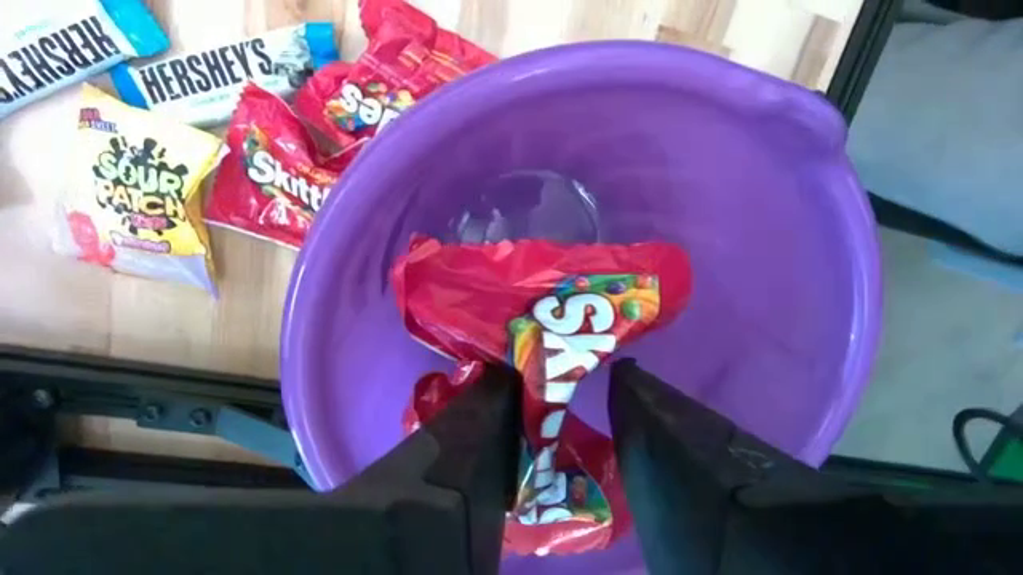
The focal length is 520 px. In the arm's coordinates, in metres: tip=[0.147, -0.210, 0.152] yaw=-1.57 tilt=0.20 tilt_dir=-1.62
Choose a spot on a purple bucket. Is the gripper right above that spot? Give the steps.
Purple bucket: pixel (798, 288)
Where the gripper would land: (474, 220)
Gap right in the picture ≈ 0.089 m
Gap up in the picture ≈ 0.000 m
Picture right, in the arm's axes = (cos(yaw), sin(yaw)) = (cos(-1.57), sin(-1.57)) = (0.001, -1.000)
Picture up, in the arm's axes = (-sin(yaw), cos(yaw)) = (1.000, 0.001)
Move = gap right × picture right + gap up × picture up = 0.089 × (0.001, -1.000) + 0.000 × (1.000, 0.001) = (0.000, -0.089) m
Target = tip + move = (0.147, -0.210) + (0.000, -0.089) = (0.147, -0.299) m
Distance to move = √(0.000² + (-0.089)²) = 0.089 m
Lined up (within 0.02 m)? 0.089 ≥ 0.02, so no
